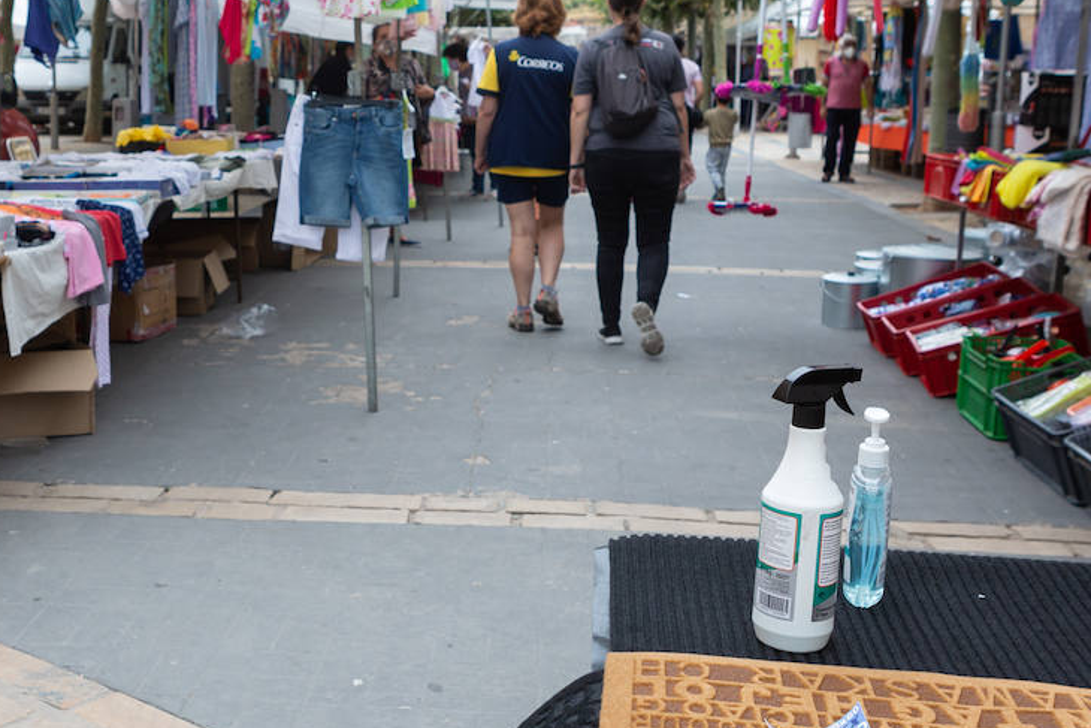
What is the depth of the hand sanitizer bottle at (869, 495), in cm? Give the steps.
Edge pixels: (878, 407), (860, 609)
Physical size ≈ 28.8 cm
Apparent size = √((878 - 860)² + (609 - 407)²) = 203 px
Focal length ≈ 1370 px
Distance = focal length · physical size / apparent size = 1370 · 28.8 / 203 = 194.4 cm
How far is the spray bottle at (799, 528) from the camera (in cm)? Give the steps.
Edge pixels: (817, 365), (790, 652)
Physical size ≈ 38.1 cm
Apparent size = √((817 - 790)² + (652 - 365)²) = 288 px
Distance = focal length · physical size / apparent size = 1370 · 38.1 / 288 = 181.2 cm
